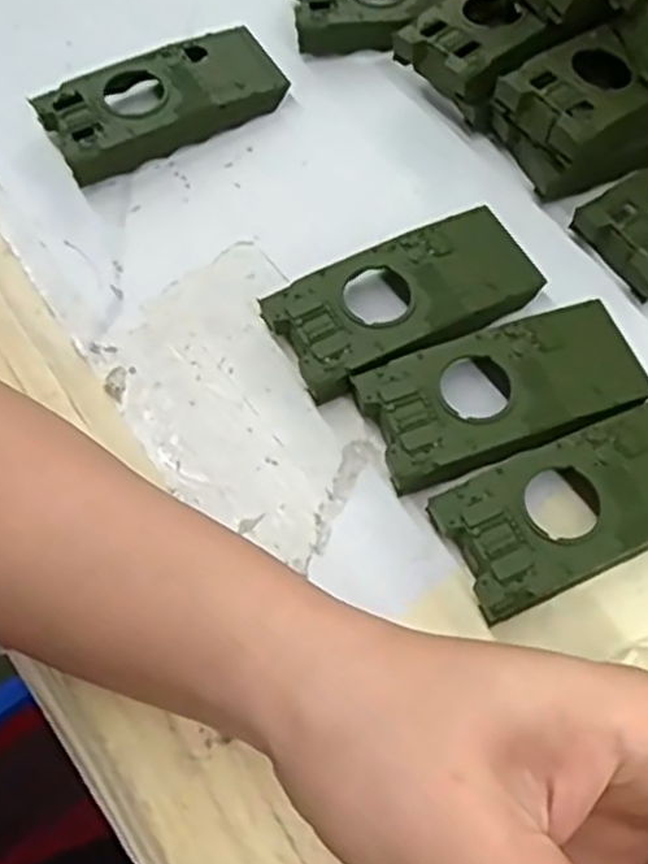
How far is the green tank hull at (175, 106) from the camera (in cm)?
37.7
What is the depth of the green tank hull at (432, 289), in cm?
33.2
